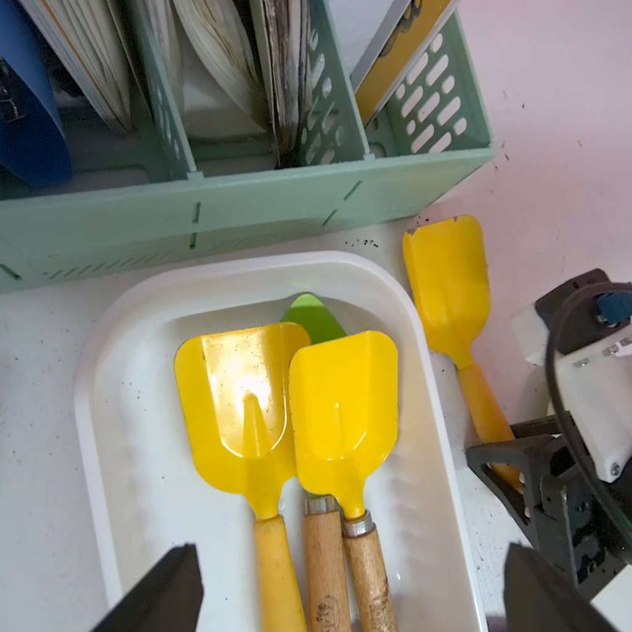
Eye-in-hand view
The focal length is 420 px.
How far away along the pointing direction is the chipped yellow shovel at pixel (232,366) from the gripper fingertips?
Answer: roughly 13.3cm
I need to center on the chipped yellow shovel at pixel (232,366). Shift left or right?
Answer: left
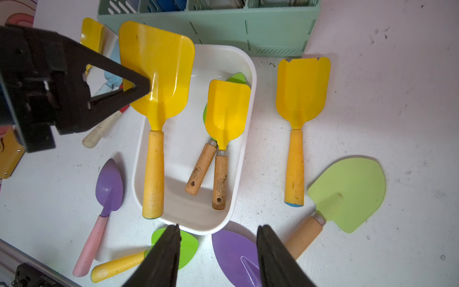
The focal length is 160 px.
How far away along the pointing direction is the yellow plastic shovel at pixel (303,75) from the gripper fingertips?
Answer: roughly 20.5cm
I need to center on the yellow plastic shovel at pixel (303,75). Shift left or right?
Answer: right
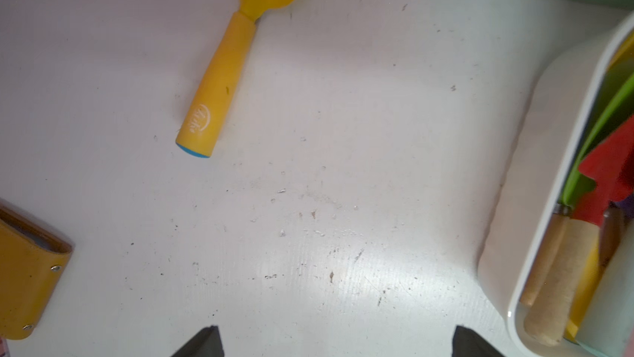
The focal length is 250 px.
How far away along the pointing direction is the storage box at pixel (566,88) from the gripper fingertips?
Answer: roughly 12.3cm
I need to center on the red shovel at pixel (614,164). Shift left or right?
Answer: right
